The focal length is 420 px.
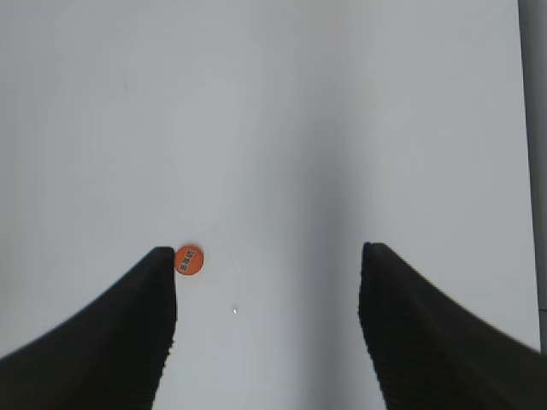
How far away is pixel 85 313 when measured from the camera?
0.273 feet

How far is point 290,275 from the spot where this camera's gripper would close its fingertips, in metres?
0.324

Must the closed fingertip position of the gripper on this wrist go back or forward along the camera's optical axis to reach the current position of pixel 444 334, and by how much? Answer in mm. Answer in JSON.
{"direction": "back", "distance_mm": 46}

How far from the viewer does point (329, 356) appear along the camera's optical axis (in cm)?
42.6

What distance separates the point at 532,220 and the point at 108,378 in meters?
0.487

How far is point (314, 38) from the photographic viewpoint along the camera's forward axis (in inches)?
18.89

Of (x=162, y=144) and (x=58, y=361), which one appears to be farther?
(x=162, y=144)

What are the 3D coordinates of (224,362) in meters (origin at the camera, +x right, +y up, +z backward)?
(-0.051, -0.174, -0.423)

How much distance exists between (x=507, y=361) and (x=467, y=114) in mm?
452

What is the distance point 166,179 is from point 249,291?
0.149 meters

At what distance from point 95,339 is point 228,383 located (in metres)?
0.384

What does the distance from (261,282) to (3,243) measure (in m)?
0.270

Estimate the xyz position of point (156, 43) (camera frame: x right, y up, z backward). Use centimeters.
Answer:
(-13.4, 16.5, -47.7)

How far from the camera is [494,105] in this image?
46.9 cm

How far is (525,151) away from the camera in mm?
461

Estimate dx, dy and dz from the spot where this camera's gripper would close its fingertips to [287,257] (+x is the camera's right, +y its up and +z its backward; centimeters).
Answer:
(1.4, -4.7, -32.0)

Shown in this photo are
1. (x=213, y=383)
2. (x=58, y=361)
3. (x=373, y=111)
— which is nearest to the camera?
(x=58, y=361)

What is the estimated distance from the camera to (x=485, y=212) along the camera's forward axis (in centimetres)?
45.1

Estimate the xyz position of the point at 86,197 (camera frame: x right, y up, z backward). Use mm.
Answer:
(-200, -9, -448)

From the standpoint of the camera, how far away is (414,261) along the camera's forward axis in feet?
1.448

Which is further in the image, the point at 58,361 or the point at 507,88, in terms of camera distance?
the point at 507,88

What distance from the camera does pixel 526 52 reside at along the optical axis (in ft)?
1.593

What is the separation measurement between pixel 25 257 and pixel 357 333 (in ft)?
1.152

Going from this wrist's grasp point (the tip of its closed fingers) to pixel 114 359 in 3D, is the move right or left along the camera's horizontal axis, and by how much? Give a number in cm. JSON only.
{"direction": "left", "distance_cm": 2.8}

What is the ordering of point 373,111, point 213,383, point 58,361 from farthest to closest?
point 373,111 → point 213,383 → point 58,361

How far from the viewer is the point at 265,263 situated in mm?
439
